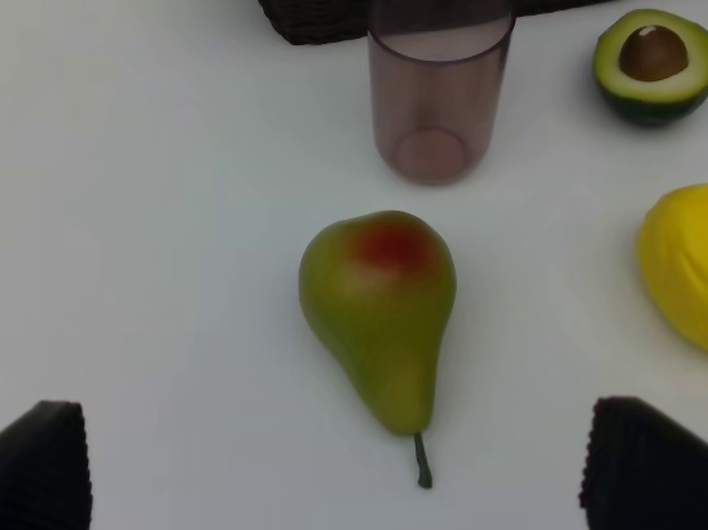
Question: If the pear were turned to face the lemon, would it be facing to the left or right in the photo?
Answer: Right

Question: After turning the image a quarter turn counterclockwise, would the cup sit below or above the lemon?
Answer: Below

Question: If I push the avocado from its right side, will it move toward the centre or away from the centre of the photo?
Answer: Toward the centre

Question: If this photo were mirrored left to right, would the avocado end up on the left half?
Answer: Yes

Question: Is the gripper's left side, from the camera's view, the side facing the cup?
Answer: No

